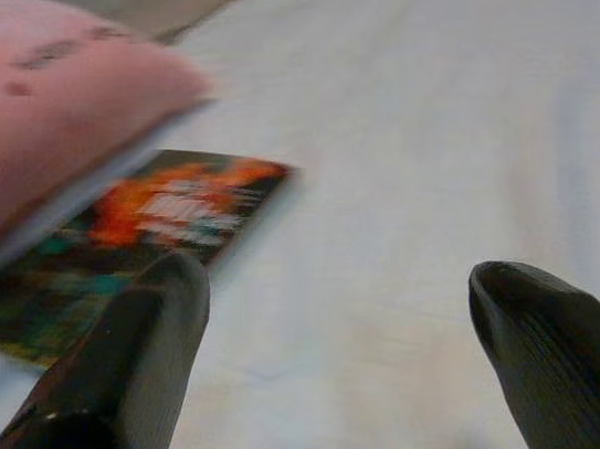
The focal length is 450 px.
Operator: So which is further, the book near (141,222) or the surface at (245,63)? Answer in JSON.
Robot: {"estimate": "surface at (245,63)"}
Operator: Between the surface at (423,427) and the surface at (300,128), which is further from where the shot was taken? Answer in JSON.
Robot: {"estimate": "surface at (300,128)"}
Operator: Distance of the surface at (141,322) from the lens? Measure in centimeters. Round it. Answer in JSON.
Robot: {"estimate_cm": 7}
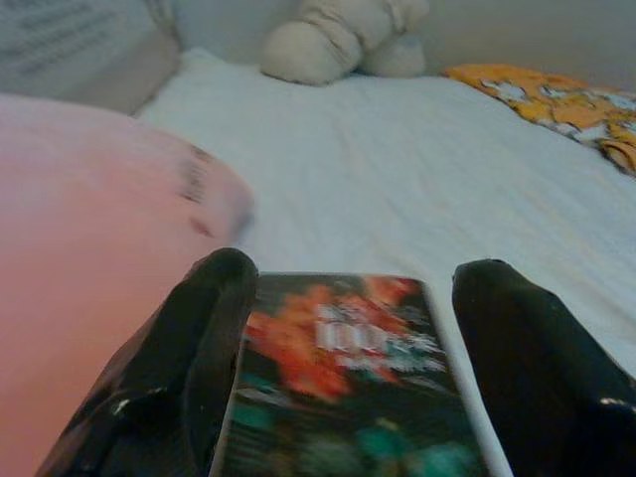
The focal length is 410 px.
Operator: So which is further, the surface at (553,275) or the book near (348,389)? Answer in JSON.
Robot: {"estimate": "surface at (553,275)"}
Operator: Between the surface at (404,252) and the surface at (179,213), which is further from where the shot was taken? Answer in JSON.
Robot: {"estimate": "surface at (404,252)"}
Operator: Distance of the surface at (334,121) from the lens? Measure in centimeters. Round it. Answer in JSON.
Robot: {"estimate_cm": 74}
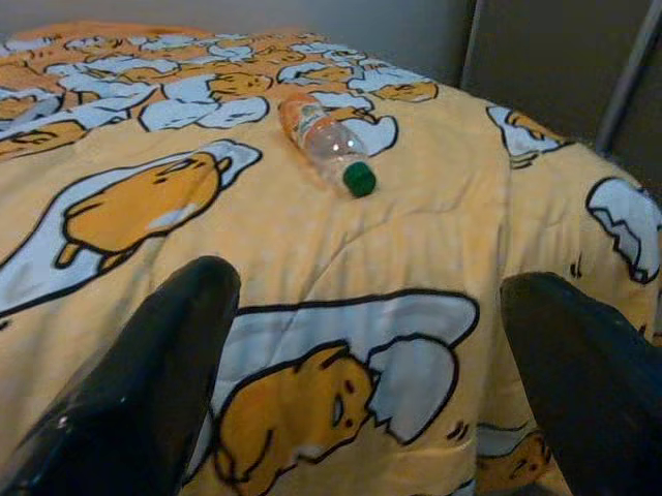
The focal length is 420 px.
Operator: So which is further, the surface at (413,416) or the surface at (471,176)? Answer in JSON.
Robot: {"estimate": "surface at (471,176)"}
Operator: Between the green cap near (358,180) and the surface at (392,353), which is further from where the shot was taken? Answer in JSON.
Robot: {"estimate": "green cap near (358,180)"}
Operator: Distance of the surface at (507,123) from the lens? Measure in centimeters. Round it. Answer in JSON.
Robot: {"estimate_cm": 54}
